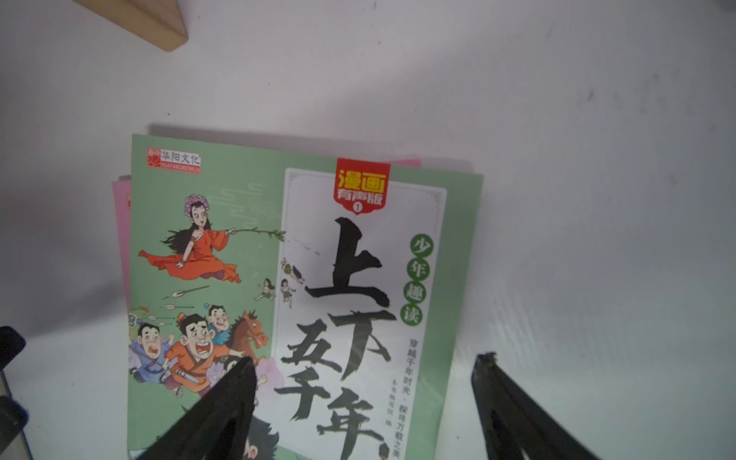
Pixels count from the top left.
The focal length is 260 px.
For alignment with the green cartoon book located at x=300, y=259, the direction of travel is left.
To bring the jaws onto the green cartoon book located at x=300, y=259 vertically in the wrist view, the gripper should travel 0.7 inches up.
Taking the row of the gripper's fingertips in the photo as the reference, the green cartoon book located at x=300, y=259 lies above it.
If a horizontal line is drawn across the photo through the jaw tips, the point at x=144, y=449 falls below it.
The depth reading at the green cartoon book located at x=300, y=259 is 4.9 inches.
